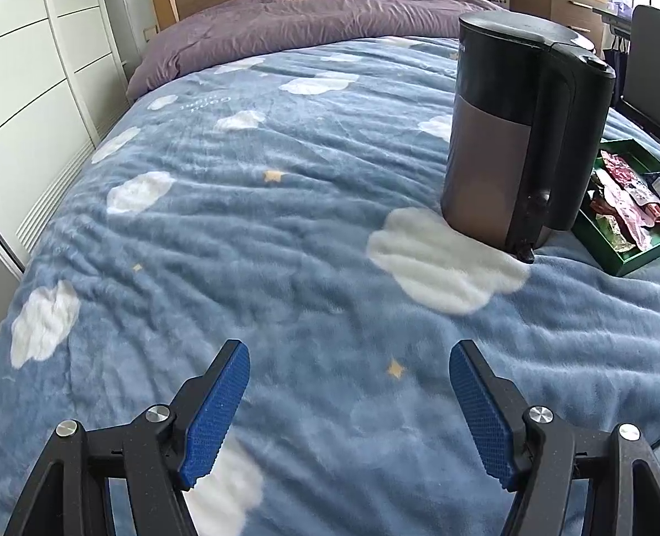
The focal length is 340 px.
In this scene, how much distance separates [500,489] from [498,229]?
252 mm

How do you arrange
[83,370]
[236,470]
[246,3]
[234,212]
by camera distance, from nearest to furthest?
[236,470] → [83,370] → [234,212] → [246,3]

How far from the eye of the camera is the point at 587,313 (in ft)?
0.864

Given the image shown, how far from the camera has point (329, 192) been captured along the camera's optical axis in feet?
1.389

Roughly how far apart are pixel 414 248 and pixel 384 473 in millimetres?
224

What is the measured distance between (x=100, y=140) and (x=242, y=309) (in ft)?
4.611

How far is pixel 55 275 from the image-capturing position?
16.44 inches

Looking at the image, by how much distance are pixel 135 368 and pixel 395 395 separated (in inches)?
10.16

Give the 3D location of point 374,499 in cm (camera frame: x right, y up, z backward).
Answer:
(3.0, -16.9, -20.4)

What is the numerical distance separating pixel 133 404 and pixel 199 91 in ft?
2.935

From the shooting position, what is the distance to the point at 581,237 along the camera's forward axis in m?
0.325

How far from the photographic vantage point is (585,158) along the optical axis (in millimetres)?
182

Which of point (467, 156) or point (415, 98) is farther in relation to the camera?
point (415, 98)

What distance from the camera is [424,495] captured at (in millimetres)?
199

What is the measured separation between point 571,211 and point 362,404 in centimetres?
23.0

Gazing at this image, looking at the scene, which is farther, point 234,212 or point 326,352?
point 234,212

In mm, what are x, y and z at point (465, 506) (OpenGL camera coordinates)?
(95, -175, -187)

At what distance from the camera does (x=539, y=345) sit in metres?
0.257

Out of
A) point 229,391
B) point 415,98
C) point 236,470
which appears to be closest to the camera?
point 229,391

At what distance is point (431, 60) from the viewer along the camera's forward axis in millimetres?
788

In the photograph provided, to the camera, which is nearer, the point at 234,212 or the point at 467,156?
the point at 467,156

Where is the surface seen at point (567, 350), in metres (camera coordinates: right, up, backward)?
(0.211, -0.076, -0.244)

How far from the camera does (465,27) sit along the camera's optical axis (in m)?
0.217
